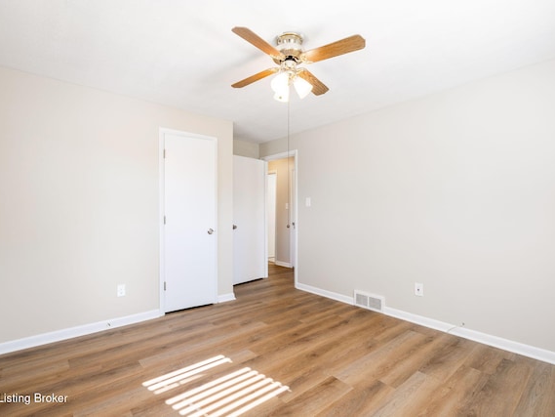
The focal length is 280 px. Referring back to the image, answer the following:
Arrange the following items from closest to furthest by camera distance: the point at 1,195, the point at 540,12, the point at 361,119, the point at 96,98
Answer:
the point at 540,12 < the point at 1,195 < the point at 96,98 < the point at 361,119

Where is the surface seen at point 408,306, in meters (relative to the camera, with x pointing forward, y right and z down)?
(3.10, 1.43, 1.07)

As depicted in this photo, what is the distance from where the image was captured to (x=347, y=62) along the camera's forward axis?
2.25 meters

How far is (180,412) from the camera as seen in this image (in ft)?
5.41

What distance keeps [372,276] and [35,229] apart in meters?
3.51

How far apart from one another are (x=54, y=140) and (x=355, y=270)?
354cm

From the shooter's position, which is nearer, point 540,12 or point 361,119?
point 540,12

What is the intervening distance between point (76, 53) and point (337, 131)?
2.91 m

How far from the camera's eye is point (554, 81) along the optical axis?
7.47 ft

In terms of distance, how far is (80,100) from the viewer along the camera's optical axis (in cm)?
265

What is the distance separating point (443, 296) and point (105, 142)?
3.76 meters

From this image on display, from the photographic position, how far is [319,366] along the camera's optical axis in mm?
2168

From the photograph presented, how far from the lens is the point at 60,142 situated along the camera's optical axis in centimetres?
256

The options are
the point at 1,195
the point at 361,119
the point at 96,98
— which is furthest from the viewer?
the point at 361,119

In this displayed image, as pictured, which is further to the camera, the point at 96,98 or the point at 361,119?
the point at 361,119

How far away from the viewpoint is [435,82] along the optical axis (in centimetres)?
266

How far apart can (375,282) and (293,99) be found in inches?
92.3

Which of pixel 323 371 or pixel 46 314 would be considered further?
pixel 46 314

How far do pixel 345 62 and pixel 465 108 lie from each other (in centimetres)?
133

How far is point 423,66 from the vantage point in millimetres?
2366

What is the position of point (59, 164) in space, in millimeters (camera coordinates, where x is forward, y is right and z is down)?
(2559, -2039, -411)

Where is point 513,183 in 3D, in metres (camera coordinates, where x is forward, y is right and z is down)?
(2.46, 2.03, -0.22)

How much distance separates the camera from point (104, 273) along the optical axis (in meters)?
2.80
